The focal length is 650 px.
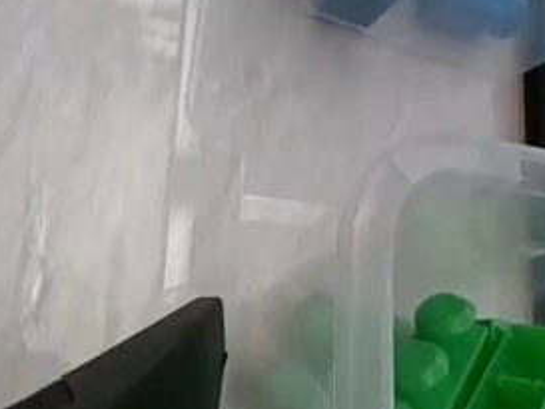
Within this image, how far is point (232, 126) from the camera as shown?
0.31 meters

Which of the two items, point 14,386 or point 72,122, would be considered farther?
point 72,122

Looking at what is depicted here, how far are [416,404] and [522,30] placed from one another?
205 mm

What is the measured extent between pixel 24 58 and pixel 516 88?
0.27 meters

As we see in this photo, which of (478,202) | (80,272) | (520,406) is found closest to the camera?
(478,202)

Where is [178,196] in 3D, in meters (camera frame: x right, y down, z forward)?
(-0.041, -0.003, 0.293)

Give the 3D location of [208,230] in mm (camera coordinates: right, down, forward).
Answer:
(-28, 12, 294)

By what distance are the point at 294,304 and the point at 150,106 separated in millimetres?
111

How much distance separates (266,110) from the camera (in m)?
0.32

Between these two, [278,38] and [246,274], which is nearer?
[246,274]

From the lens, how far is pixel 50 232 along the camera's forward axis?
0.887 ft

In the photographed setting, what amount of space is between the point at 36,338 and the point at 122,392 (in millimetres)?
204

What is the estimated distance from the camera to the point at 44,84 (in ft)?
0.93

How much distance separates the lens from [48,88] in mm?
285

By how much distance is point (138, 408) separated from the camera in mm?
74

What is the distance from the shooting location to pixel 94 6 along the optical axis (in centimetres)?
30.1

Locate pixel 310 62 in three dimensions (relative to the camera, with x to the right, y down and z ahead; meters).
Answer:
(0.020, -0.073, 0.335)

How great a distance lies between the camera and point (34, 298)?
0.26 meters

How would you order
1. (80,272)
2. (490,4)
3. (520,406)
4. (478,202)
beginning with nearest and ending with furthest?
(478,202) < (520,406) < (80,272) < (490,4)

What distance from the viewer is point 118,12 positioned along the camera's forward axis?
30.5cm

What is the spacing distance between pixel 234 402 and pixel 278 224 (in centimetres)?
8.3

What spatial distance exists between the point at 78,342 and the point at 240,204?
0.09 m

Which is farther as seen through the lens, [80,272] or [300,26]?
[300,26]
